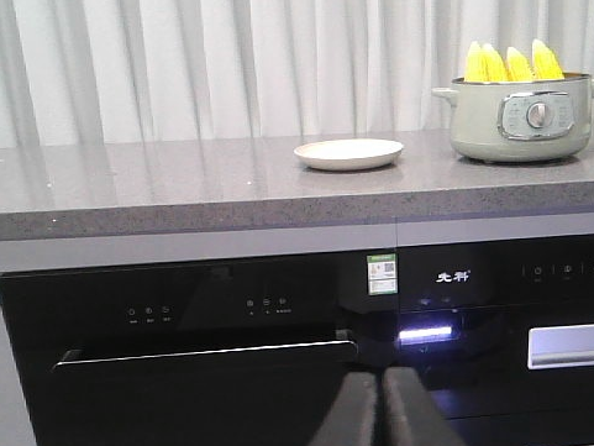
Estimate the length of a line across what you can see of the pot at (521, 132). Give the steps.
True size: about 12.5 cm
Edge pixels: (520, 81), (523, 160)
Size in pixels = sqrt((523 - 520)^2 + (160 - 81)^2) = 79 px
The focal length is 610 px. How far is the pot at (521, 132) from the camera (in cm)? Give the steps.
Distance from the camera = focal length * true size / size in pixels = 610 * 12.5 / 79 = 96.5 cm
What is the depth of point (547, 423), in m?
1.07
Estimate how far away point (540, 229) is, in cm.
94.7
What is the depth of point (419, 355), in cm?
100.5
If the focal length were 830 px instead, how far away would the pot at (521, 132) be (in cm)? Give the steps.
Distance from the camera = focal length * true size / size in pixels = 830 * 12.5 / 79 = 131.3 cm
